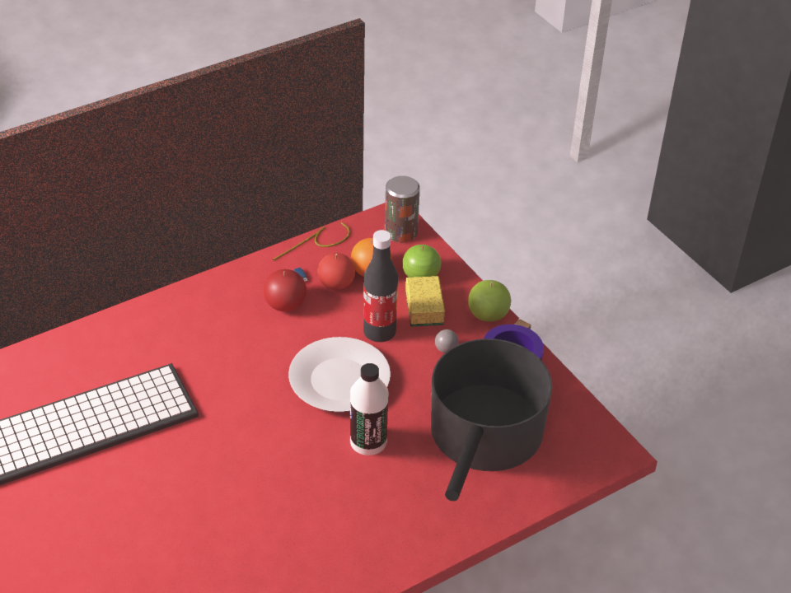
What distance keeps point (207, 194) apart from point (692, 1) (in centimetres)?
138.8

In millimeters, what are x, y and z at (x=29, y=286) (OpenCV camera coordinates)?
(-702, -20, 2633)

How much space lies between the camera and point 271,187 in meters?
2.82

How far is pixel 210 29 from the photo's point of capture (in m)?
4.54

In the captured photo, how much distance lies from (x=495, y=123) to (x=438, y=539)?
7.305 ft

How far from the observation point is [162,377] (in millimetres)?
2401

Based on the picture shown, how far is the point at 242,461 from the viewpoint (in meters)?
2.29

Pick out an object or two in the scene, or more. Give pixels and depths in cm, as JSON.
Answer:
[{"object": "keyboard", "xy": [92, 422], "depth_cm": 232.0}, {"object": "bottle", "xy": [368, 412], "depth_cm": 222.9}]

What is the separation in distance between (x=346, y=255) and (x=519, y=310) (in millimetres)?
1119

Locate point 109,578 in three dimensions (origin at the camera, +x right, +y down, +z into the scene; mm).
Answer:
(-441, 435, 2116)

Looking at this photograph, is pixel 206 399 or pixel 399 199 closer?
pixel 206 399

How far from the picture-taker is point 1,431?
7.561 feet

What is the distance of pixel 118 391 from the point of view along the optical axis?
237.1cm

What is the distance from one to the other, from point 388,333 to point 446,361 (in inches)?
7.40

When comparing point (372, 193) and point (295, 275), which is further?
point (372, 193)

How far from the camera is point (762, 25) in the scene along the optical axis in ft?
10.53

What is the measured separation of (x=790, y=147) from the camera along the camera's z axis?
3389 millimetres

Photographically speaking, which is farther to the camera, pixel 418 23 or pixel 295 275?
pixel 418 23
